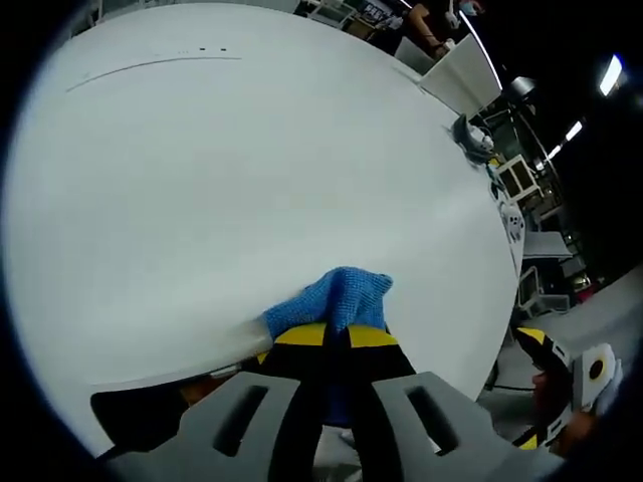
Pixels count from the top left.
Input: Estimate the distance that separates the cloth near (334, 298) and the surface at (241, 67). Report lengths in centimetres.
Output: 30.4 centimeters
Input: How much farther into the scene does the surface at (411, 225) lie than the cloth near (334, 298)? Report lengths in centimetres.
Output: 10.7 centimeters
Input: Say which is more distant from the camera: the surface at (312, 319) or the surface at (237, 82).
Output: The surface at (237, 82)
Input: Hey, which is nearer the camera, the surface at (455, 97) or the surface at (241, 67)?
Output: The surface at (241, 67)
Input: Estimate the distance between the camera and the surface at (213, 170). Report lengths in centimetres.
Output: 13.6 centimeters
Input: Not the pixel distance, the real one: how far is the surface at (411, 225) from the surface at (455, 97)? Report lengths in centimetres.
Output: 106.6 centimeters
